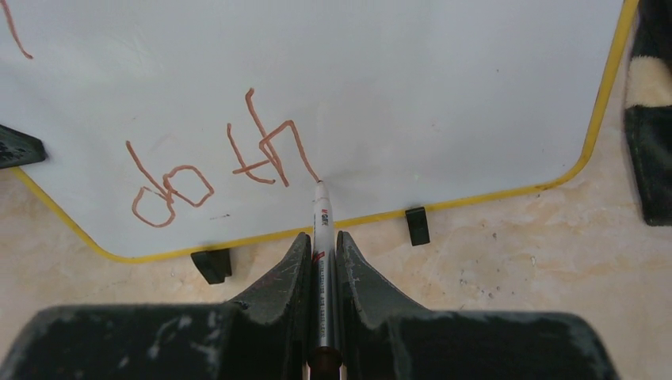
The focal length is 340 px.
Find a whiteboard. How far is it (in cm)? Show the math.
Position in the image: (428, 94)
Edge pixels: (14, 129), (586, 129)
Size in pixels = 586 - 14 = 572 px
Physical size ≈ 33.3 cm
Distance = focal length × physical size / size in pixels = 340 × 33.3 / 572 = 19.8 cm
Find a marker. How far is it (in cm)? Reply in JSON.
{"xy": [325, 359], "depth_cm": 8.1}
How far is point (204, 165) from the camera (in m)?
0.21
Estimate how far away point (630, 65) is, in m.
0.26
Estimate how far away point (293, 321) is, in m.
0.07
